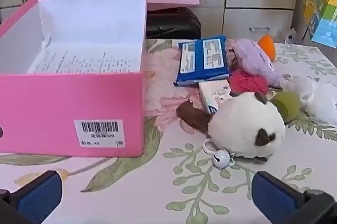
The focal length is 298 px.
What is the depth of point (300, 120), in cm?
37.6
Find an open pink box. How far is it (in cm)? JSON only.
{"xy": [55, 110], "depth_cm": 28.4}
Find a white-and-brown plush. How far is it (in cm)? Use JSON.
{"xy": [246, 125], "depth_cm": 28.5}
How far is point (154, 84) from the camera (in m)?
0.446
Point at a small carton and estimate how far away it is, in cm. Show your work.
Location: (214, 96)
Edges: (200, 98), (230, 93)
Size in the image = √((230 - 200)² + (98 - 93)²) = 30 px
True size ≈ 4.1 cm
Depth = focal length × true size / size in the image = 298 × 4.1 / 30 = 40.7 cm
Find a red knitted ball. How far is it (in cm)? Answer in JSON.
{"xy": [248, 82], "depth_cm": 39.0}
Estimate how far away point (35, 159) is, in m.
0.320
